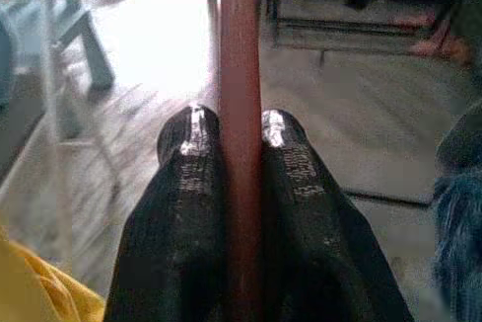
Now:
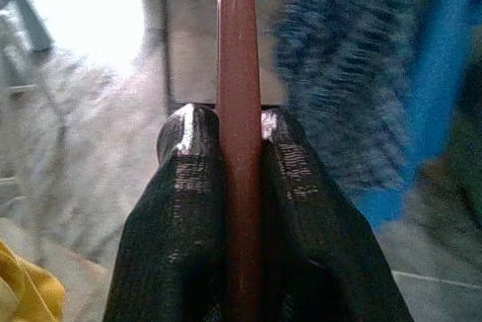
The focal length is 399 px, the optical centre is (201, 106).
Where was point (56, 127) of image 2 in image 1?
[109, 186]
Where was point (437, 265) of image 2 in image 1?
out of view
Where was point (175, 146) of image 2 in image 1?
on the gripper
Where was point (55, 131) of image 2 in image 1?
[107, 191]
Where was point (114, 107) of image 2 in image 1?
hidden
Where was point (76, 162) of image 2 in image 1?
hidden
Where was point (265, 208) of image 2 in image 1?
on the gripper
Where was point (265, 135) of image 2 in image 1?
on the gripper
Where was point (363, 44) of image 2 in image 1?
out of view
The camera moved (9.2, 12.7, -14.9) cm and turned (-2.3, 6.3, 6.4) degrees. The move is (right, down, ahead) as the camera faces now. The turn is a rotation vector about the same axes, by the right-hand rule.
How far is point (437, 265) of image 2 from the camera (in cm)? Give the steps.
Match in image 1: out of view, so can't triangulate
Depth ≈ 81.1 cm
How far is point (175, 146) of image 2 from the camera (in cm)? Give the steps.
Match in image 1: it moves with the camera, so can't triangulate
Depth ≈ 7.4 cm
